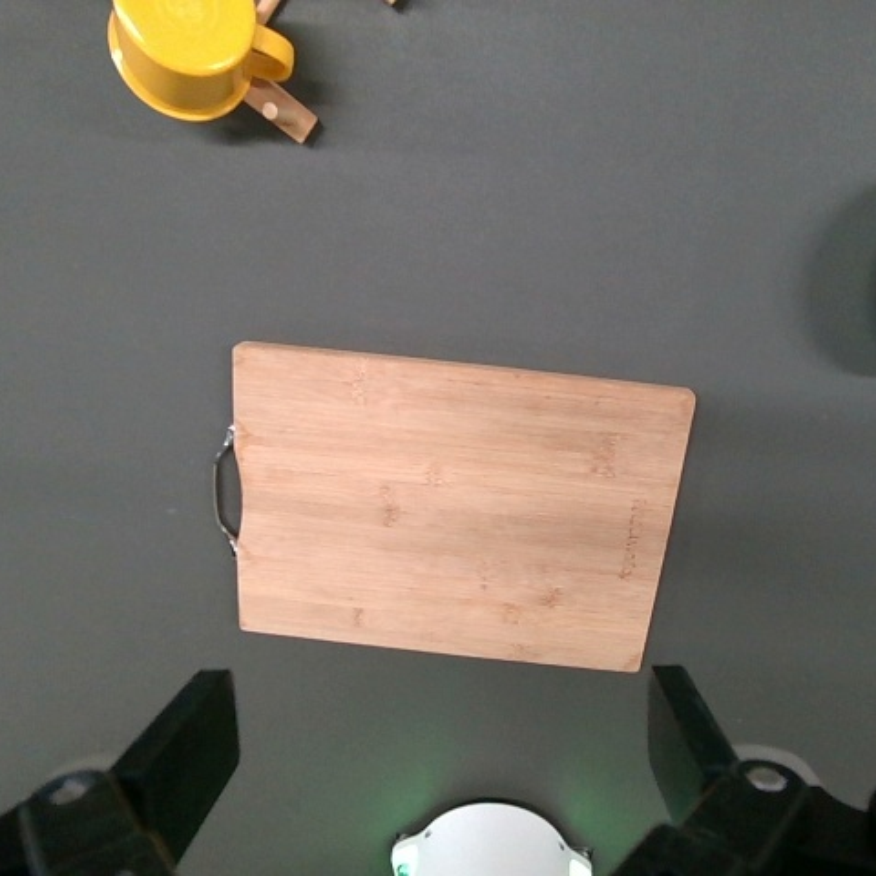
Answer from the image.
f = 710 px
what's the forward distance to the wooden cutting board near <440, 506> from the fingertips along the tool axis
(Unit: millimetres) 370 mm.
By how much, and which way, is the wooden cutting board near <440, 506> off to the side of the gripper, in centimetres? Left 2.7 cm.
